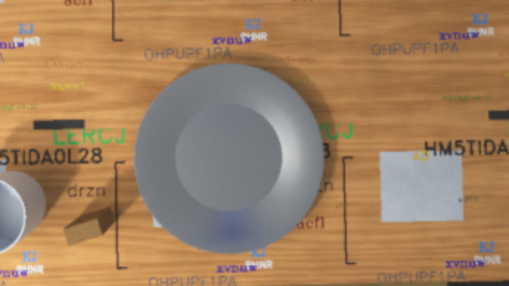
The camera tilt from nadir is 5 degrees.
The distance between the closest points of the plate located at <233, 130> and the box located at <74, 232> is 1.8 inches.
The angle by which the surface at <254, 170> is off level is 0 degrees.
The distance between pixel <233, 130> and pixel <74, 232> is 9.2 inches.
